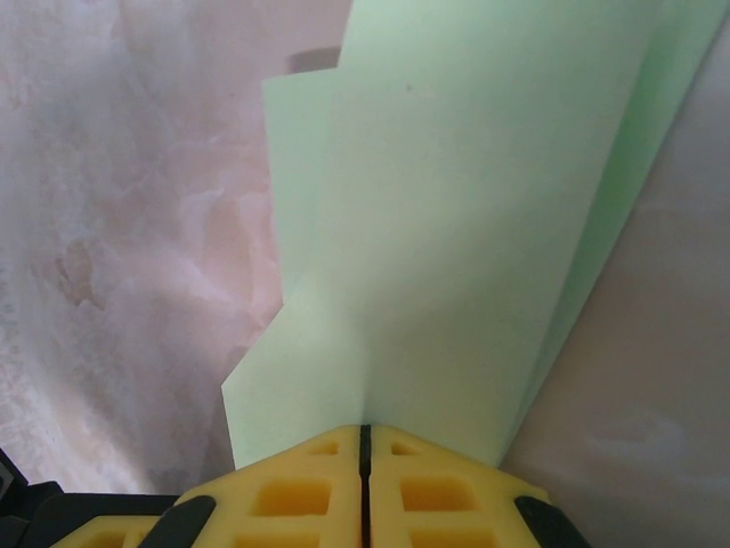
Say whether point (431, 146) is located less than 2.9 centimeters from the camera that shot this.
No
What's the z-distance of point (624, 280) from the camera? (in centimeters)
Around 6.0 centimeters
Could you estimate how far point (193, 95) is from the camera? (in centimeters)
Around 11.1 centimeters
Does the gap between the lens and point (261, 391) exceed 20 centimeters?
No
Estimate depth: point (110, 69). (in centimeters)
Around 13.3 centimeters
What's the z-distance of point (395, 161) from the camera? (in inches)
Around 3.0 inches
